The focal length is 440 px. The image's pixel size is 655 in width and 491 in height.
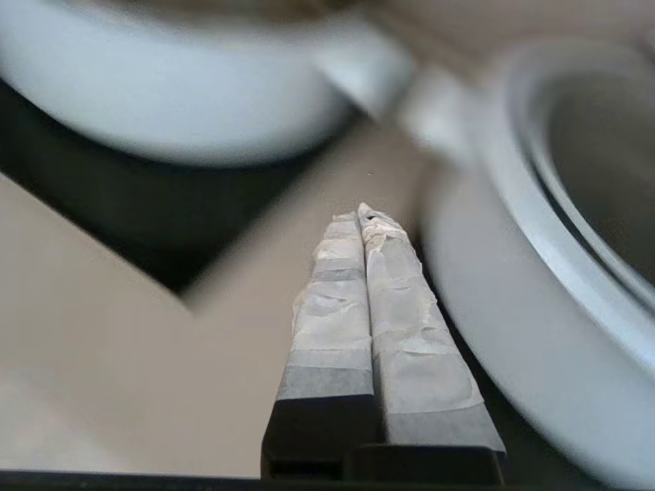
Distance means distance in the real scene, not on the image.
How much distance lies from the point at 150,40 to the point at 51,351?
0.188m

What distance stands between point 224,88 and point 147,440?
0.215m

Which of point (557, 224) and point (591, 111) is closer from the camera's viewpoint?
point (557, 224)

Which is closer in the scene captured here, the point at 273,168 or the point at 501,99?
the point at 501,99

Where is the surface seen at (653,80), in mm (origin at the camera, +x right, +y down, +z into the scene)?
(252, -128, 336)

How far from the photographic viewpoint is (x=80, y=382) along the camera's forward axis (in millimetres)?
242

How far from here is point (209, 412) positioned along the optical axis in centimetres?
24.6

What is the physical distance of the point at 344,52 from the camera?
304 millimetres

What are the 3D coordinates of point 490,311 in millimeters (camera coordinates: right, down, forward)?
(99, 40, 266)

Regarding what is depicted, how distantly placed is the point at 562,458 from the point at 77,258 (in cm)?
33.1

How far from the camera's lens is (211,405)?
249mm

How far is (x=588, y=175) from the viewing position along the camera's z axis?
32.8cm

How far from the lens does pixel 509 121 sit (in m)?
0.246

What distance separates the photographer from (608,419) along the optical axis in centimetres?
22.9

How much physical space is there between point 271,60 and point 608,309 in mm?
234

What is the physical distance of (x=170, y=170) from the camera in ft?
1.118

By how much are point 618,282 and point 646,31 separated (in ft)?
1.074

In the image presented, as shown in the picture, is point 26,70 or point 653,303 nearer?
point 653,303

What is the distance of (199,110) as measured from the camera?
0.294 meters

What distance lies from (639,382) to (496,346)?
0.244 feet

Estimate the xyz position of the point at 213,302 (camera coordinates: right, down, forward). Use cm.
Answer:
(-7.4, 3.7, 28.6)
